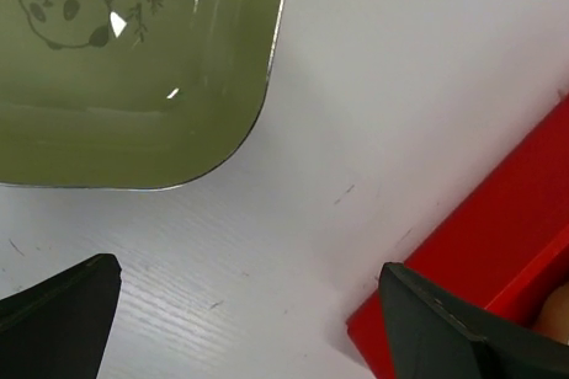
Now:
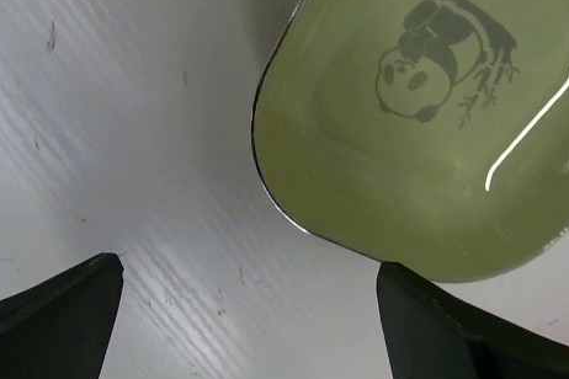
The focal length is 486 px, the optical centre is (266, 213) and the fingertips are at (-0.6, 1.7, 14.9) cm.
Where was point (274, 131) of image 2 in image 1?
out of view
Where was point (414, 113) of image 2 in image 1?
[87, 41]
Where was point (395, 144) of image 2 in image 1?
[86, 75]
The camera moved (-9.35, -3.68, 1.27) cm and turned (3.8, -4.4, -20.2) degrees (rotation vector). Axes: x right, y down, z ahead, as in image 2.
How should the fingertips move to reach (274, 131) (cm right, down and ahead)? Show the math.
In image 1: out of view, so can't triangulate
Depth by eye ≈ 18.2 cm
Right of the camera = (x - centre x) * depth / focal length = (274 - 266) * 18.2 / 486 = 0.3 cm
Down from the camera = (y - centre y) * depth / focal length = (131 - 213) * 18.2 / 486 = -3.1 cm
From the fingertips = (right, down, depth) - fingertips = (0.3, -3.1, 18.2) - (-0.6, 1.7, 14.9) = (0.9, -4.8, 3.3) cm
Between the fingers? no
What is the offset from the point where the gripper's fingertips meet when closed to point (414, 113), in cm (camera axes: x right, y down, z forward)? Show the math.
In image 1: (87, 41)
Lens distortion: small
Corrected for the turn = (87, 41) rotated by (-3.8, 4.4, 20.2) degrees = (192, 37)
Shift in x = 192 - 414 = -222 px
Pixels from centre = 192 - 266 = -74 px
Depth = (focal length * move right - pixels from centre * move ahead) / shift = (486 * (-9.35) - (-74) * 1.27) / (-222) = (-4544.1 - (-93.98)) / (-222) = -4450.12 / (-222) = 20.0 cm
Right of the camera = (x - centre x) * depth / focal length = (414 - 266) * 20.0 / 486 = 6.1 cm
Down from the camera = (y - centre y) * depth / focal length = (113 - 213) * 20.0 / 486 = -4.1 cm
From the fingertips = (right, down, depth) - fingertips = (6.1, -4.1, 20.0) - (-0.6, 1.7, 14.9) = (6.7, -5.8, 5.1) cm
Between the fingers? no
